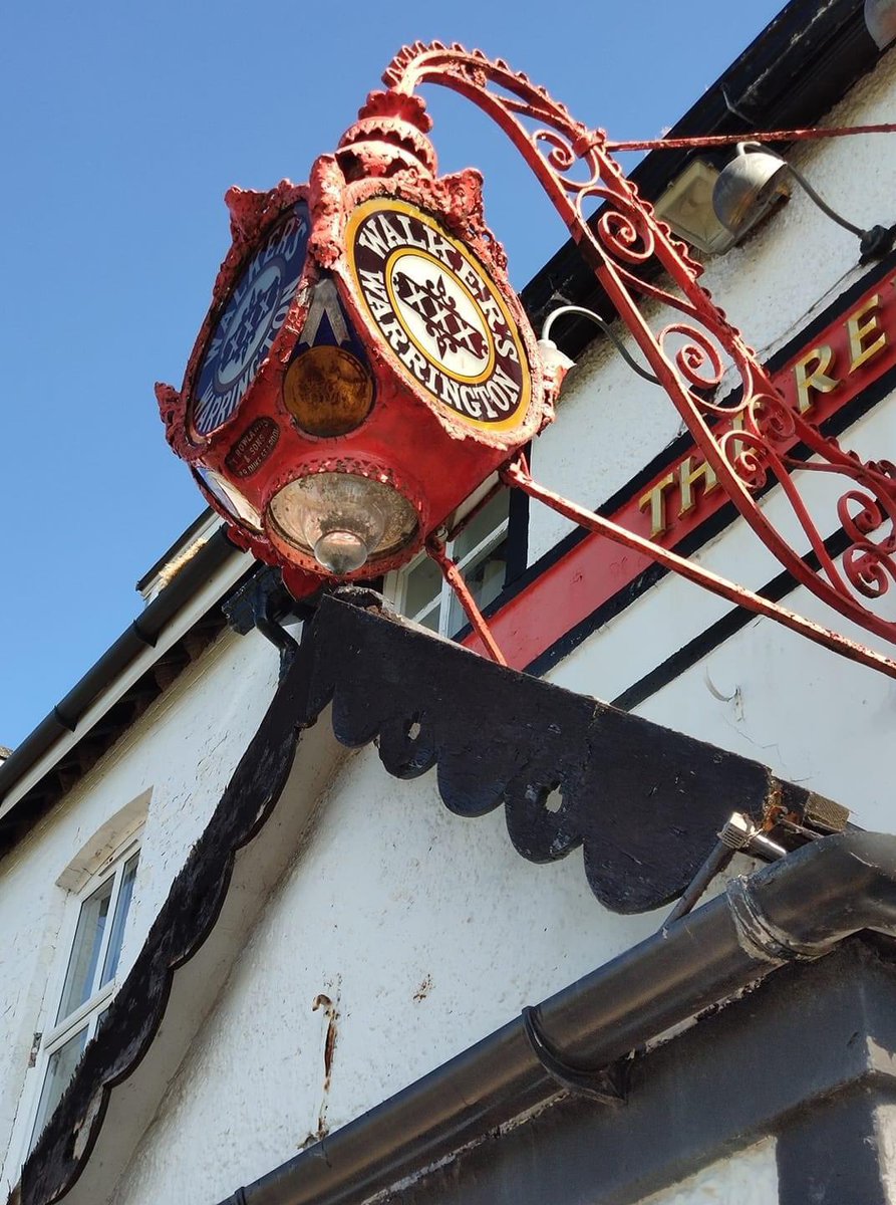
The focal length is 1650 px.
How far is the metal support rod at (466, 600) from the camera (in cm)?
479.7
